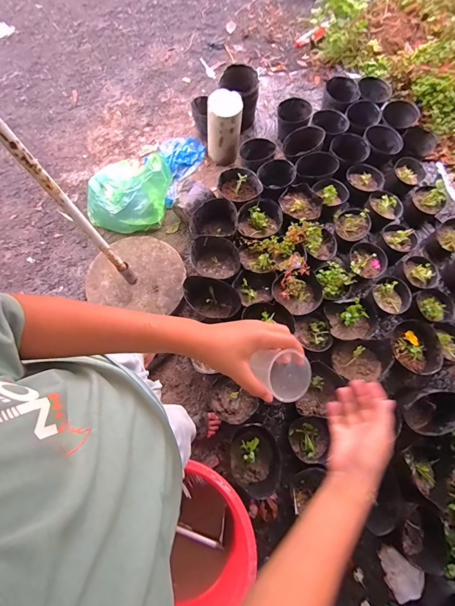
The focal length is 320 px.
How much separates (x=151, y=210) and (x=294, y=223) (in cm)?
60.8

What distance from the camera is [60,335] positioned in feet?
1.10

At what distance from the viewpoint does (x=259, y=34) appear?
190.2cm

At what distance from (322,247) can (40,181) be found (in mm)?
1046

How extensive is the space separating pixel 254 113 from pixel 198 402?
1.47m

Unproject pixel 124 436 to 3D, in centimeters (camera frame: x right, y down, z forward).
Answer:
(-9.5, 12.3, 29.1)

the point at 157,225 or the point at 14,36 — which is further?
the point at 14,36

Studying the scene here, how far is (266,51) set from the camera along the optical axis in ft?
6.12

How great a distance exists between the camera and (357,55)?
179.9 cm

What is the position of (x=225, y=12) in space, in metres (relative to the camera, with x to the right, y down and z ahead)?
(-0.014, -1.808, 1.969)

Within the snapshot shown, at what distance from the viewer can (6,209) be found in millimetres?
1535

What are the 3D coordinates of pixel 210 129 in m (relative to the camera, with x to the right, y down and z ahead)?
(-0.077, -0.772, 1.408)

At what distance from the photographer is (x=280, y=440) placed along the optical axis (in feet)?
3.92

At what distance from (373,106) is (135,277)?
1.42 m

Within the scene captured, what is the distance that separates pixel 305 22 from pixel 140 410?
2.48 metres

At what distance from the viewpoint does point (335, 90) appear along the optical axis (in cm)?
155.6

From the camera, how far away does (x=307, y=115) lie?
5.179 ft

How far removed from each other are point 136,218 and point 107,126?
685 mm

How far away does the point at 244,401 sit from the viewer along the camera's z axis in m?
1.17

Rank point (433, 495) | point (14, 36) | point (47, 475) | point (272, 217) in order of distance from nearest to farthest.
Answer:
point (47, 475) → point (433, 495) → point (272, 217) → point (14, 36)

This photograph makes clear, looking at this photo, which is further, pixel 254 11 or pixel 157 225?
pixel 254 11

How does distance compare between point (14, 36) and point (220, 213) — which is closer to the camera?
point (220, 213)

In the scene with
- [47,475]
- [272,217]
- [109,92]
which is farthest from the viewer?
[109,92]
